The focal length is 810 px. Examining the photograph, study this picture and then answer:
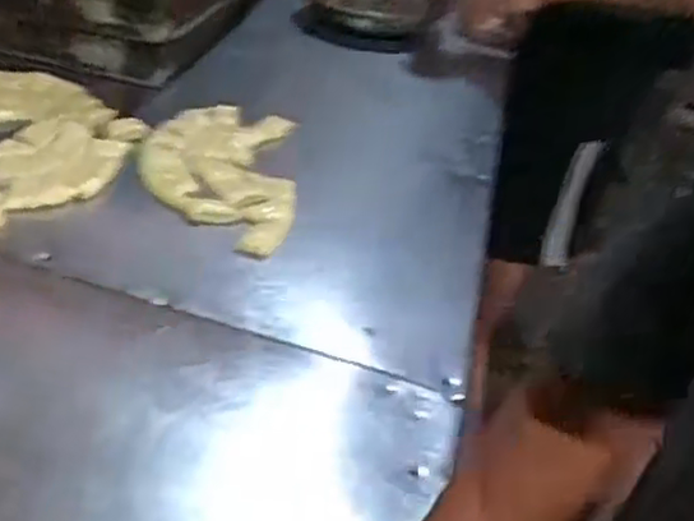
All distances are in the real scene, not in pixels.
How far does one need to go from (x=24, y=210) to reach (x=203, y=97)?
0.406 metres

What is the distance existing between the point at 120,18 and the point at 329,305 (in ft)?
1.618

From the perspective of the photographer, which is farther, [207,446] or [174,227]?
[174,227]

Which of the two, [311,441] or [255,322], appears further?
[255,322]

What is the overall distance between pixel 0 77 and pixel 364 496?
679mm

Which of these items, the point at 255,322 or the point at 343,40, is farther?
the point at 343,40

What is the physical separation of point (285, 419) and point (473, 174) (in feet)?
1.564

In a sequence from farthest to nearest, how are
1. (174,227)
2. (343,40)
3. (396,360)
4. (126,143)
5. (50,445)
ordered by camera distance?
(343,40), (126,143), (174,227), (396,360), (50,445)

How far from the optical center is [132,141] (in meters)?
0.906

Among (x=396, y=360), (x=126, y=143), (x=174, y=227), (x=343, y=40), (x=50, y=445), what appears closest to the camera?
(x=50, y=445)

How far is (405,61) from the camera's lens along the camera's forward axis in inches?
48.29

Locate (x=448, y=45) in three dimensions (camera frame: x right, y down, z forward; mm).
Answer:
(149, -332, 1302)

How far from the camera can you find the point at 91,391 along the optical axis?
2.015 feet

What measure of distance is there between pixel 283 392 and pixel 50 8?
0.627 meters

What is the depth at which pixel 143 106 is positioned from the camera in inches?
42.64

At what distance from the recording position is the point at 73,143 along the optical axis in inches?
33.86

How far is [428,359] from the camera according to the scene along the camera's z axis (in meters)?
0.726

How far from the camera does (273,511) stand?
1.863 feet

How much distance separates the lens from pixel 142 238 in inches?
30.33

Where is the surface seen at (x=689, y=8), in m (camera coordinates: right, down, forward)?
(0.463, -0.349, 1.228)

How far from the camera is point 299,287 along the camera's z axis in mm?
766

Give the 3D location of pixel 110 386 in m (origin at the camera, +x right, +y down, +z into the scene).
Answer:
(-0.189, 0.100, 0.621)

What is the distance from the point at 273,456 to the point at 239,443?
0.091 feet
